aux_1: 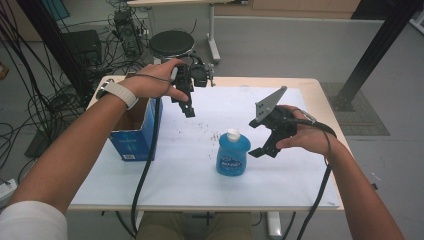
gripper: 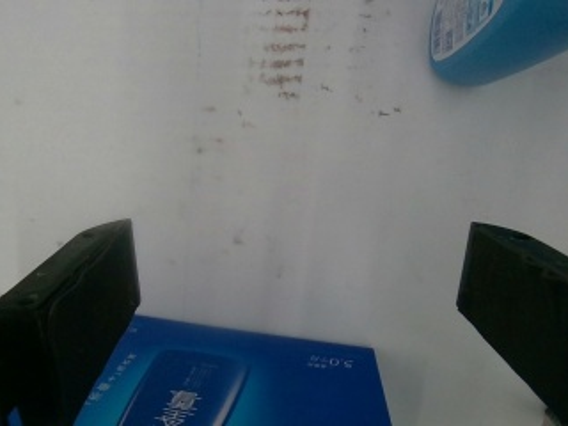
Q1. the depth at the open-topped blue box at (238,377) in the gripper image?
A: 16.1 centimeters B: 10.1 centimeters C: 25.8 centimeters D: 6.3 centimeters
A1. C

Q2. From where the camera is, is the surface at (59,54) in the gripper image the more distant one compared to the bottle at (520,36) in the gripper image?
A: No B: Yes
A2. B

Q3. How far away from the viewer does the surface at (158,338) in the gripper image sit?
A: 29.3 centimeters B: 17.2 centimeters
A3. A

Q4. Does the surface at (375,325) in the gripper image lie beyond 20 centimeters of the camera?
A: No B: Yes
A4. B

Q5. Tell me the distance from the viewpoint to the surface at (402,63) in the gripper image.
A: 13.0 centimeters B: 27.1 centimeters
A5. B

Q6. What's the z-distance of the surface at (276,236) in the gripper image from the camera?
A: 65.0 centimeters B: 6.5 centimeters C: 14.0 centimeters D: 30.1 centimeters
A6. D

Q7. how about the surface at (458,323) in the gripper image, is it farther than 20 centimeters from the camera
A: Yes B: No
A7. A

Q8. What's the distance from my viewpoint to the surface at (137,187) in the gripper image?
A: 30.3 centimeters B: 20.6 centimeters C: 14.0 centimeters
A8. A

